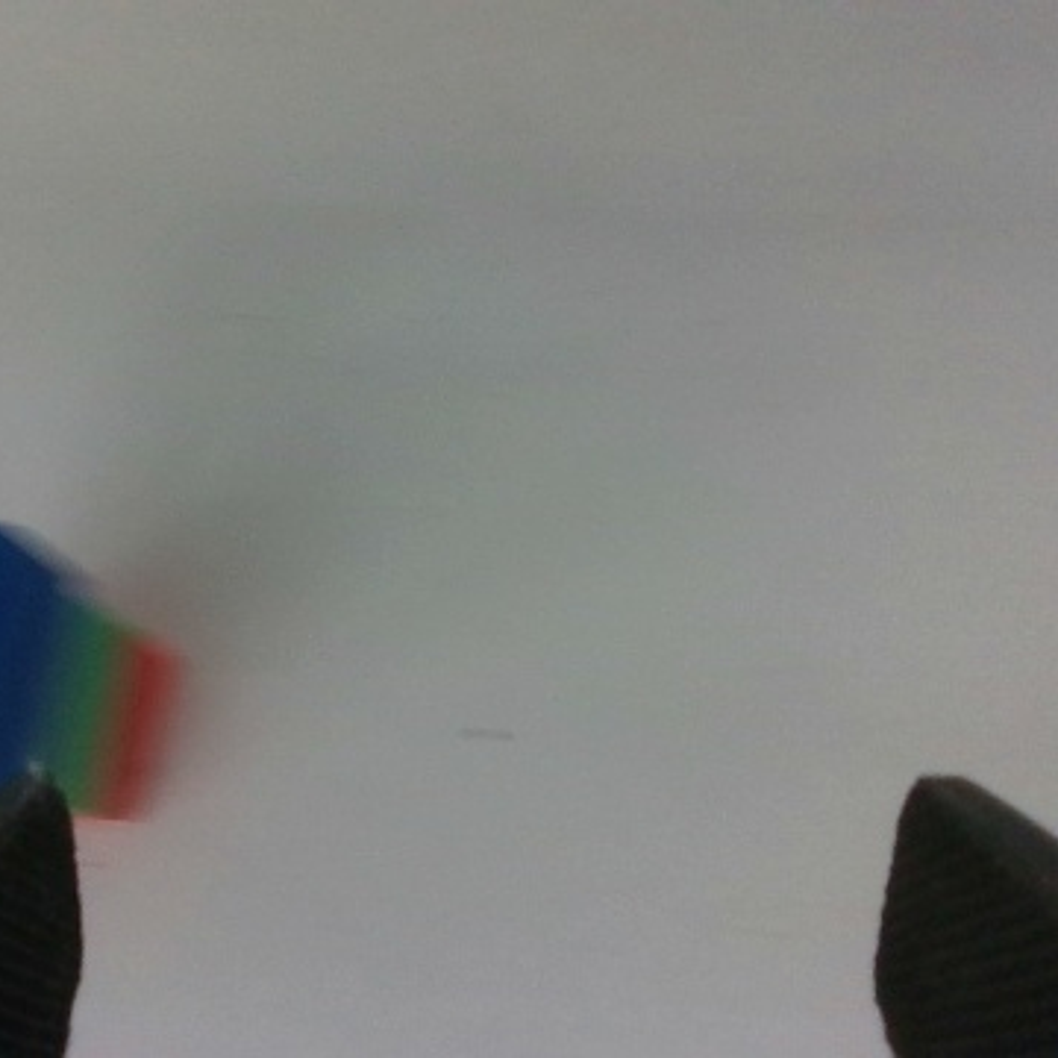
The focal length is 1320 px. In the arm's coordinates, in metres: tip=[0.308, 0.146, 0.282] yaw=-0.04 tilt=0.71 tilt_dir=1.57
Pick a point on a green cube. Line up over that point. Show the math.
Green cube: at (89, 700)
Going straight down, the gripper lands at: (463, 987)
Gap right in the picture ≈ -0.093 m
Gap up in the picture ≈ 0.066 m
Picture right, in the arm's axes = (cos(yaw), sin(yaw)) = (cos(-0.04), sin(-0.04)) = (0.999, -0.040)
Picture up, in the arm's axes = (-sin(yaw), cos(yaw)) = (0.040, 0.999)
Move = gap right * picture right + gap up * picture up = -0.093 * (0.999, -0.040) + 0.066 * (0.040, 0.999) = (-0.090, 0.070) m
New position = tip + move = (0.308, 0.146) + (-0.090, 0.070) = (0.218, 0.216) m
Length of the move = sqrt((-0.090)^2 + 0.070^2) = 0.114 m
Lined up already (within 0.02 m)? 0.114 >= 0.02, so no
